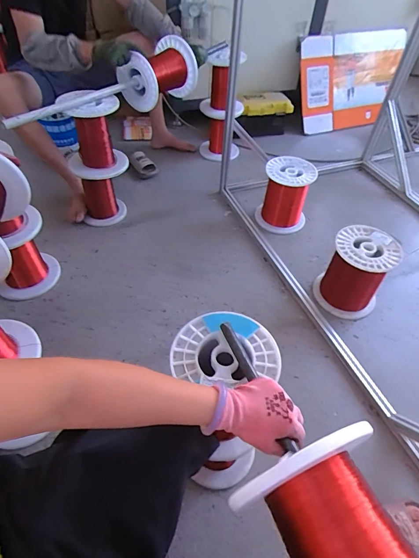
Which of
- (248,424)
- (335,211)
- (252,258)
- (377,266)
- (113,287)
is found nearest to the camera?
(248,424)

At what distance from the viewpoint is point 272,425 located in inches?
16.87

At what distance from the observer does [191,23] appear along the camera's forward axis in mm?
1546

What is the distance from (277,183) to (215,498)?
3.363 feet

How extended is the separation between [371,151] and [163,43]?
1124 millimetres

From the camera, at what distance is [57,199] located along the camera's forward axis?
1.544 meters

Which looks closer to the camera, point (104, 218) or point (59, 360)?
point (59, 360)

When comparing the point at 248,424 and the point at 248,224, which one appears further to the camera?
the point at 248,224

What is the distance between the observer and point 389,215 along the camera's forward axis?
1469mm

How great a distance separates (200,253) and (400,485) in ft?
3.022

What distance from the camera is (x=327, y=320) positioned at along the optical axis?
1112 millimetres

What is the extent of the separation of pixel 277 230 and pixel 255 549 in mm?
1036

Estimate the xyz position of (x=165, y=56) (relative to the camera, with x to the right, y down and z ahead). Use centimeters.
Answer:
(-16.6, -84.5, 128.8)

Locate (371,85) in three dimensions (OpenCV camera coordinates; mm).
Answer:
(945, -1136, 1981)

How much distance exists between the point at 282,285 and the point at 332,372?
34.7 centimetres

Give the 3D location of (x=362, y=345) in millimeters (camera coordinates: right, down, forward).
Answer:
(481, 209, 1068)

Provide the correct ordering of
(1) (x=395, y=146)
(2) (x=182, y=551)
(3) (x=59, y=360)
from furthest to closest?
(1) (x=395, y=146) > (2) (x=182, y=551) > (3) (x=59, y=360)

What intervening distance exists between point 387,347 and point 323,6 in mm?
1682

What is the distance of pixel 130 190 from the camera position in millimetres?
1550

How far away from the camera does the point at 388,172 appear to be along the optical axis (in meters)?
1.604

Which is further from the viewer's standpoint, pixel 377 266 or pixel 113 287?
pixel 113 287

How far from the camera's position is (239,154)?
1692 millimetres

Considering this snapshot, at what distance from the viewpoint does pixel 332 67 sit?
72.08 inches
